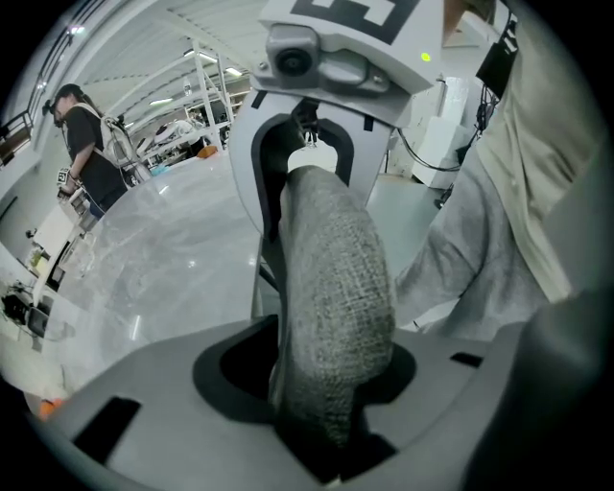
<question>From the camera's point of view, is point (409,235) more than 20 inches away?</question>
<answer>Yes</answer>
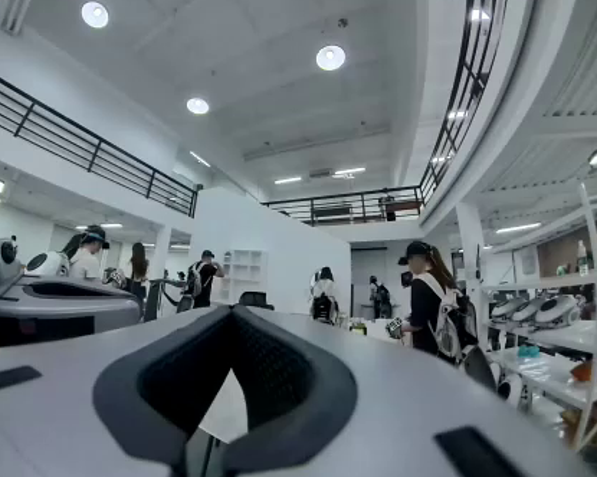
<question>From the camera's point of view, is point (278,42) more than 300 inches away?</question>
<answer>No</answer>
